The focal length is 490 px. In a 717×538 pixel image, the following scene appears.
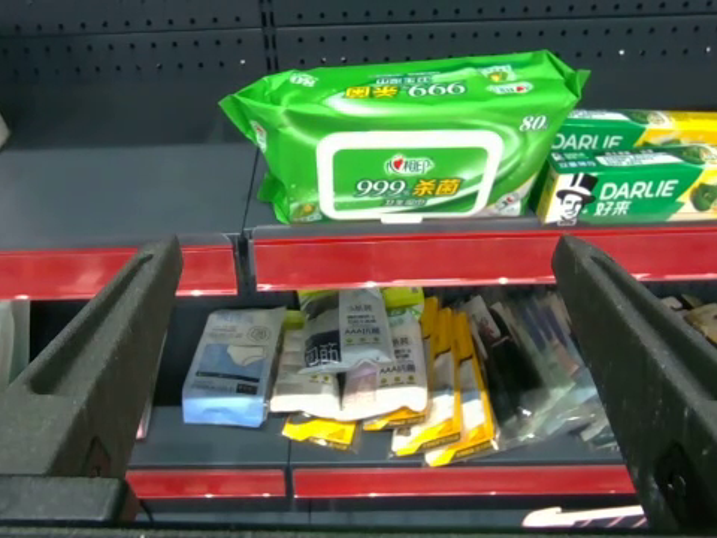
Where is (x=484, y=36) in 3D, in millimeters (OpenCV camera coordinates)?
(147, -273, 583)

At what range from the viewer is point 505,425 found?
0.760 m

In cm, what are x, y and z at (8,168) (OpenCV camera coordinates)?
(-33.2, -9.6, 43.8)

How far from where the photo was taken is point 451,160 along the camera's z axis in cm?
33.4

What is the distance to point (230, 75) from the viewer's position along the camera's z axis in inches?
22.55

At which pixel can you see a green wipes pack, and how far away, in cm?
[411, 135], 31.6 cm

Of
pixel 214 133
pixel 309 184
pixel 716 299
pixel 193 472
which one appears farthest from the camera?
pixel 716 299

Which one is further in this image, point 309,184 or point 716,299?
point 716,299

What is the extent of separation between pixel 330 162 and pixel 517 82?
5.37 inches

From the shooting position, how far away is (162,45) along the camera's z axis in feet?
1.792

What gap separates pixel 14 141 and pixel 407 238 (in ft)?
1.344

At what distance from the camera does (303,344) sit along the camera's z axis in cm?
72.1

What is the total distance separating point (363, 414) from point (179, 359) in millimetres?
307

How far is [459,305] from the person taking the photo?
86.7cm

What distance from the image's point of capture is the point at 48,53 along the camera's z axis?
53.8 cm

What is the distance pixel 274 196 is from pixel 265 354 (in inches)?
15.39

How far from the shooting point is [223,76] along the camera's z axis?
0.572m

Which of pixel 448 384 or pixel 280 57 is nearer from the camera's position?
pixel 280 57
